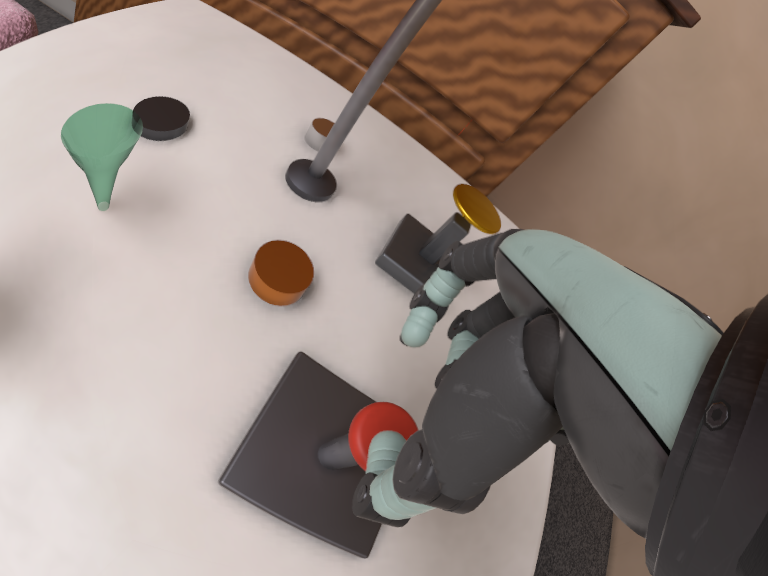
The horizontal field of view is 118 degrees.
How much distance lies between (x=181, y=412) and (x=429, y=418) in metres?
0.18

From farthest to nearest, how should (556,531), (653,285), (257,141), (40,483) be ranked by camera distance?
(556,531) → (257,141) → (40,483) → (653,285)

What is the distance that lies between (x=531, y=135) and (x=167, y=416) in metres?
0.61

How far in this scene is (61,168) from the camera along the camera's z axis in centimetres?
21.8

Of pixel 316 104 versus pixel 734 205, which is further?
pixel 734 205

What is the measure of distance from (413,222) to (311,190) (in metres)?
0.11

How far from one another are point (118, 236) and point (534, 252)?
0.904ft

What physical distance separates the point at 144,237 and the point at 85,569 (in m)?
0.23

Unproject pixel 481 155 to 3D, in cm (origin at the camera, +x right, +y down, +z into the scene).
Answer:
(16.6, -22.6, 59.3)

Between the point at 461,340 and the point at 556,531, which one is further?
the point at 556,531

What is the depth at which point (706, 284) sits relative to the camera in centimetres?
102.4

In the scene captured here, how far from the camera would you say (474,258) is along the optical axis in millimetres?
141

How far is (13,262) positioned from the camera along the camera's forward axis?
0.17 metres

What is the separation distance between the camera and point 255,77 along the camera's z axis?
41.3 cm

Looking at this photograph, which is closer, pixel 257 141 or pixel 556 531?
pixel 257 141

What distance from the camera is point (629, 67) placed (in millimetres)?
738

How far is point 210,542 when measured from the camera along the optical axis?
0.549 ft

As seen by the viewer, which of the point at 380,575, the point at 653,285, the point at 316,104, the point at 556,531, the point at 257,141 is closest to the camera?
the point at 653,285

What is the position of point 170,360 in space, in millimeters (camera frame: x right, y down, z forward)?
(-139, 47, 212)

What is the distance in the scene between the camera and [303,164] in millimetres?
353

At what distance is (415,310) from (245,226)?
0.19 metres

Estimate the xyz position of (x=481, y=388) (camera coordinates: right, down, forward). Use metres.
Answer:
(0.021, 0.021, 0.075)

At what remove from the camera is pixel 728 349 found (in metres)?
0.04
